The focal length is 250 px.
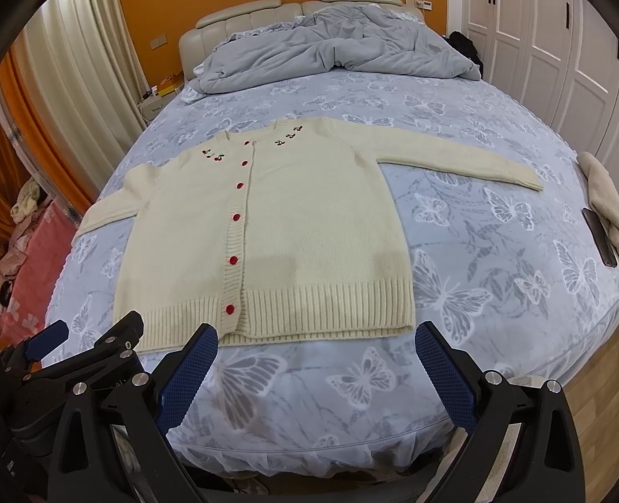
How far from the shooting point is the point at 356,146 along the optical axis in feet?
1.60

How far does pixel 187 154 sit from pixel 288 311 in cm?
52.4

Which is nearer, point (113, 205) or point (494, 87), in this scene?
point (113, 205)

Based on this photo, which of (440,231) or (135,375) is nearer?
(135,375)

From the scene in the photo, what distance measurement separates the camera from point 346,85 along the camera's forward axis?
2.485 feet

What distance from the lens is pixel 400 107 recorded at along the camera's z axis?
609mm

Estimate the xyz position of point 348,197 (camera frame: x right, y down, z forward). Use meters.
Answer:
(0.063, -0.088, 0.400)

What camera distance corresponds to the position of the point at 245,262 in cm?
33.7

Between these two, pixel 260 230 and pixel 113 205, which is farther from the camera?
pixel 113 205

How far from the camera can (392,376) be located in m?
0.24

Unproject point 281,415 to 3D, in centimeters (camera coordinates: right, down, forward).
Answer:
(-3.3, 18.0, 23.2)

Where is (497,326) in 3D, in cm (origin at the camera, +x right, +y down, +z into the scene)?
(23.8, 9.5, 24.1)

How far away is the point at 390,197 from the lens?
1.238 ft

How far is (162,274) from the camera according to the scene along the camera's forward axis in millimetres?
349

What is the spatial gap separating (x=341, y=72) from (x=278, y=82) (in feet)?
0.91

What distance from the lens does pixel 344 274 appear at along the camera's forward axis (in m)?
0.32

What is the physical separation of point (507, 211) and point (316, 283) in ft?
1.21

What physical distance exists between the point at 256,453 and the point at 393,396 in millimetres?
172

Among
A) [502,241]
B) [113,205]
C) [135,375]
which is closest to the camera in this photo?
[135,375]

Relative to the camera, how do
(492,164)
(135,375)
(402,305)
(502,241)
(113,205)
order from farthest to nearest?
(113,205) → (492,164) → (502,241) → (402,305) → (135,375)

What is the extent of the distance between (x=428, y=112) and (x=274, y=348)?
2.338ft

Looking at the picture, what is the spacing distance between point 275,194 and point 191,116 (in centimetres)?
67.7

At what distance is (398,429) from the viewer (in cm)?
21.0
